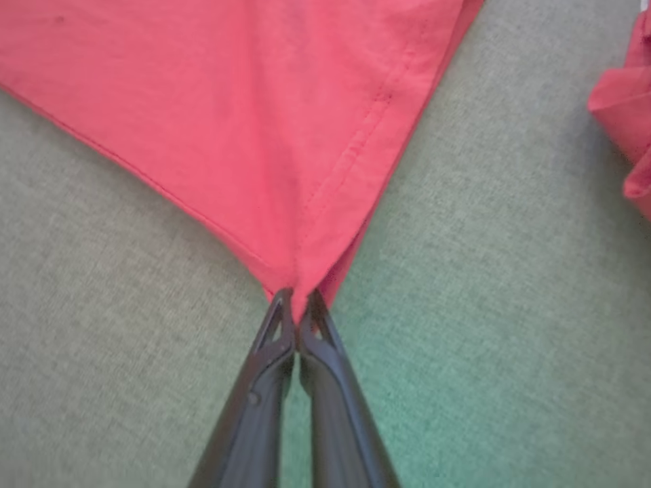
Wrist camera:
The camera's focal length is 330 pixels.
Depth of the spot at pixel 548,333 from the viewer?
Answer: Close to 12.5 cm.
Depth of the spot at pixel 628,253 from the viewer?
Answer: Close to 13.6 cm.
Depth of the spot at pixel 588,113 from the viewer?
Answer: Close to 15.3 cm.
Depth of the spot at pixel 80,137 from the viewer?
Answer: Close to 13.2 cm.
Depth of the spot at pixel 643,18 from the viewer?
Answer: Close to 17.5 cm.
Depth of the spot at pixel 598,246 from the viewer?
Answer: Close to 13.5 cm.
